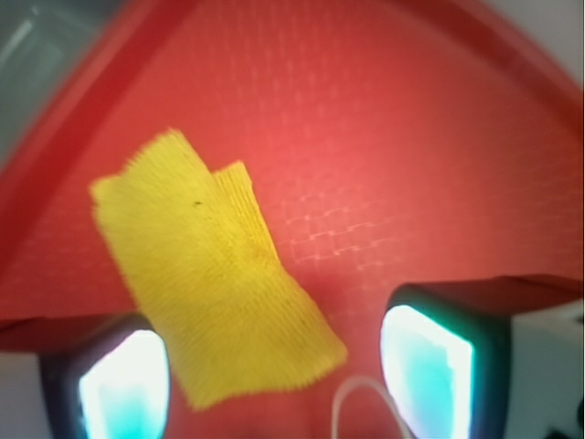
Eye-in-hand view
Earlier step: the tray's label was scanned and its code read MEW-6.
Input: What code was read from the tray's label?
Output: MEW-6
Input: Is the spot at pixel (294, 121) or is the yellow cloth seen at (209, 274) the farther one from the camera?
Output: the spot at pixel (294, 121)
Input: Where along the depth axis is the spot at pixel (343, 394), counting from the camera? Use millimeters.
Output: 117 millimeters
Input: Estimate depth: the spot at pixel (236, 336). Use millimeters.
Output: 101 millimeters
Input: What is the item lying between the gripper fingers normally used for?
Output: Wiping and cleaning
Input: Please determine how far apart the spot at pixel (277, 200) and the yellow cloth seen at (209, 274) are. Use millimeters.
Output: 42 millimeters
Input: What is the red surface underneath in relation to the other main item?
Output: The red tray is under the yellow cloth.
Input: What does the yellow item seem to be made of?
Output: Soft fabric
